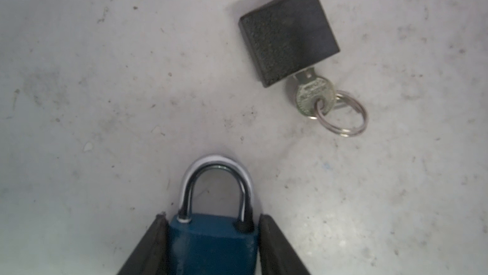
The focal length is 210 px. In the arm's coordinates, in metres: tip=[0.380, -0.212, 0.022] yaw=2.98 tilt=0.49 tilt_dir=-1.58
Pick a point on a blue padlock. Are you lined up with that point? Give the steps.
Blue padlock: pixel (213, 251)
Spot straight below the gripper: (213, 230)
Offset right in the image: about 0.001 m
Offset up in the image: about -0.001 m
Image right, in the arm's axes = (cos(yaw), sin(yaw)) = (cos(2.98), sin(2.98)) = (-0.987, 0.161)
Image up, in the arm's axes = (-sin(yaw), cos(yaw)) = (-0.161, -0.987)
Move = offset right * image right + offset up * image up = 0.001 * (-0.987, 0.161) + (-0.001) * (-0.161, -0.987) = (-0.001, 0.001) m
Target = tip + move = (0.380, -0.212) + (-0.001, 0.001) = (0.379, -0.211) m
Distance to move = sqrt((-0.001)^2 + 0.001^2) = 0.001 m
Lined up (within 0.02 m)? 0.001 < 0.02, so yes
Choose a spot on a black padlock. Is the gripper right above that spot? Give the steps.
Black padlock: pixel (288, 35)
Spot straight below the gripper: (213, 230)
Offset right in the image: about 0.030 m
Offset up in the image: about 0.077 m
Image right, in the arm's axes = (cos(yaw), sin(yaw)) = (cos(2.98), sin(2.98)) = (-0.987, 0.161)
Image up, in the arm's axes = (-sin(yaw), cos(yaw)) = (-0.161, -0.987)
Move = offset right * image right + offset up * image up = 0.030 * (-0.987, 0.161) + 0.077 * (-0.161, -0.987) = (-0.042, -0.071) m
Target = tip + move = (0.380, -0.212) + (-0.042, -0.071) = (0.338, -0.283) m
Distance to move = sqrt((-0.042)^2 + (-0.071)^2) = 0.082 m
Lined up (within 0.02 m)? 0.082 >= 0.02, so no
